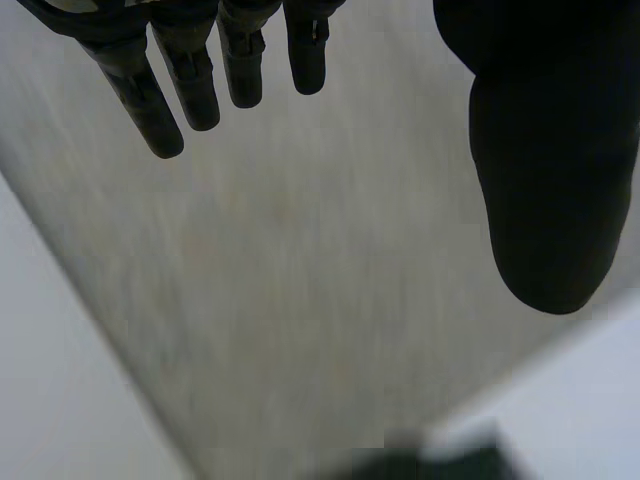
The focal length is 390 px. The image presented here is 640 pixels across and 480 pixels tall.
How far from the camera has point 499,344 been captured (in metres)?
0.587

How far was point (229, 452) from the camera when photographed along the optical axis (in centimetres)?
56.5

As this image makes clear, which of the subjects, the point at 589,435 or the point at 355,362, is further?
the point at 355,362

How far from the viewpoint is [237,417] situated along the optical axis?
566 mm

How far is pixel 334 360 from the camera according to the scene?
574mm

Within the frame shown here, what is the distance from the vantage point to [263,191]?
572mm

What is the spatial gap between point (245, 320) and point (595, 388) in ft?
1.464

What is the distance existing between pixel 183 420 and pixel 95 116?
45.6cm

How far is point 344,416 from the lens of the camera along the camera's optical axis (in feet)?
1.882

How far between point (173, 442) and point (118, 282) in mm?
238

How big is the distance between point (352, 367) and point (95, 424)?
0.347m

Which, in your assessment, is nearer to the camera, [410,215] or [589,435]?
[589,435]

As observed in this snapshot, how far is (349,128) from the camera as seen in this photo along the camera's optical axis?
58.0 cm

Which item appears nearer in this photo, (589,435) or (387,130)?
(589,435)

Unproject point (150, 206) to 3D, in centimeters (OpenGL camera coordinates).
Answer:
(-24.5, 5.3, -56.3)

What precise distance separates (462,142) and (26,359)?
0.660 meters

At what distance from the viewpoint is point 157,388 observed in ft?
1.840

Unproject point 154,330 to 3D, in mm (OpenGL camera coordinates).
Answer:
(-239, -125, -561)

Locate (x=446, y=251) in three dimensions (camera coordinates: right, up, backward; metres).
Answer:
(0.187, -0.012, -0.585)

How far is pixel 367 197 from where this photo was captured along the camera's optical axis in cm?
58.0

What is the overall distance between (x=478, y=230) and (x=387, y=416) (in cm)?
30.8
